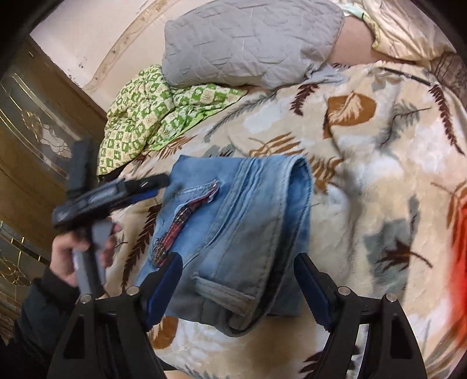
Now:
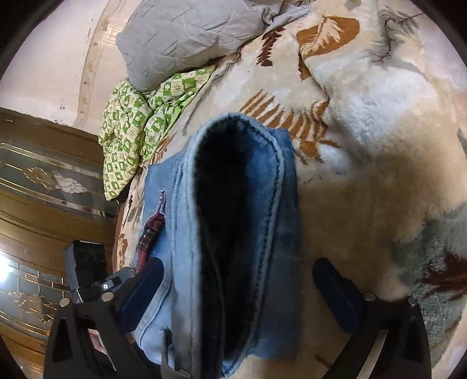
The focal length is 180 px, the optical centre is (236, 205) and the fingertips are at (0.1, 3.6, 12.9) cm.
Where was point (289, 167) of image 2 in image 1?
[312, 195]
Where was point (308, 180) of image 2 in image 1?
[316, 204]
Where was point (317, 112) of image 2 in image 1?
[332, 163]
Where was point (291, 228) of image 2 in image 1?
[306, 228]
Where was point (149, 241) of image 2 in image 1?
[186, 218]
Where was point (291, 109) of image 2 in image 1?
[313, 155]
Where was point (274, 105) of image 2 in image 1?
[299, 148]
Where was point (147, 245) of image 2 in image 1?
[183, 221]
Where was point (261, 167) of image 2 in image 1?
[296, 191]
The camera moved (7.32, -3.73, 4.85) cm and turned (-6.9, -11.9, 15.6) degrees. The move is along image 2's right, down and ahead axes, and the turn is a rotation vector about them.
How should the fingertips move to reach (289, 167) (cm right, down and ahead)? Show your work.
Same point in image 1: (312, 195)
Lens distortion: too large to triangulate
Depth by eye ≈ 12.2 cm
Right of the camera ≈ 3.8 cm
Down from the camera ≈ -2.7 cm
Offset = (right, down, depth) − fingertips = (3.8, -2.7, 12.2) − (0.1, 3.6, 12.9) = (3.7, -6.3, -0.7) cm
If I closed now, would that point be between the fingertips? no
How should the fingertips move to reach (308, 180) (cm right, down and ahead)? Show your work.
Same point in image 1: (316, 204)
Lens distortion: too large to triangulate
Depth by eye ≈ 12.2 cm
Right of the camera ≈ 5.2 cm
Down from the camera ≈ -1.8 cm
Offset = (right, down, depth) − fingertips = (5.2, -1.8, 12.2) − (0.1, 3.6, 12.9) = (5.1, -5.4, -0.7) cm
If I closed now, would that point be between the fingertips? no
